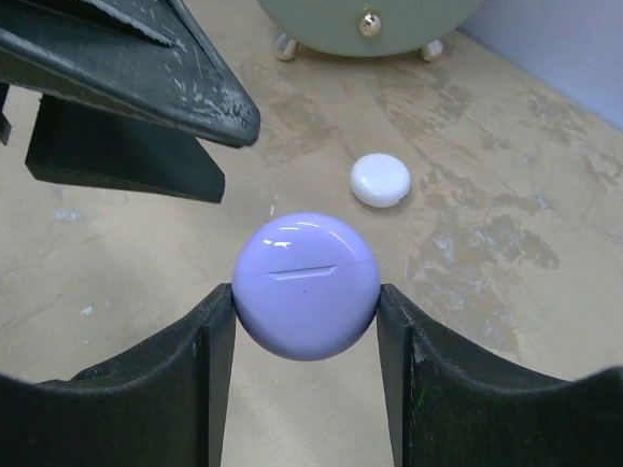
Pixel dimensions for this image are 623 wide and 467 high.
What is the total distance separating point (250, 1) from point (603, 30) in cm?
37.4

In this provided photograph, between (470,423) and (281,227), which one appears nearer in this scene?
(470,423)

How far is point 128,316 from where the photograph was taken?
0.936 ft

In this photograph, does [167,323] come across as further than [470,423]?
Yes

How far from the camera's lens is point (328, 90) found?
0.42 m

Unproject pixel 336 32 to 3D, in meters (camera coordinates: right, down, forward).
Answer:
(0.023, -0.187, 0.398)

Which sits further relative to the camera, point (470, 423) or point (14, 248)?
point (14, 248)

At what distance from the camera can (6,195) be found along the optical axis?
0.34 m

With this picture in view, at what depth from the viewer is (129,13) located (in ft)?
0.39

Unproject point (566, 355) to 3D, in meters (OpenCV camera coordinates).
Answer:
(0.176, 0.084, 0.286)

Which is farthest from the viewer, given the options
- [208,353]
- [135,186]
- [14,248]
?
[14,248]

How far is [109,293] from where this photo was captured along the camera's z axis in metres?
0.29

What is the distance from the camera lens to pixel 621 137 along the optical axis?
0.41m

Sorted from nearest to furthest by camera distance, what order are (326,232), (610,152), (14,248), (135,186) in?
(326,232)
(135,186)
(14,248)
(610,152)

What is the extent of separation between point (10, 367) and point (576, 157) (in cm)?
48.2

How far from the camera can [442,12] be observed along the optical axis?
389 millimetres

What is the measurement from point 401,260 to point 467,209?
0.261 ft

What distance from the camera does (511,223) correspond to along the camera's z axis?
34.5 centimetres

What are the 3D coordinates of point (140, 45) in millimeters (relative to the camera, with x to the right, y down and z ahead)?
(-48, -53, 120)

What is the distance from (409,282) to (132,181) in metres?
0.21

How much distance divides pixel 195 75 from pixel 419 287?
23.2cm

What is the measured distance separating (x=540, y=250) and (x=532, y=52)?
25.9cm

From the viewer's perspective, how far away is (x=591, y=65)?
0.43 meters
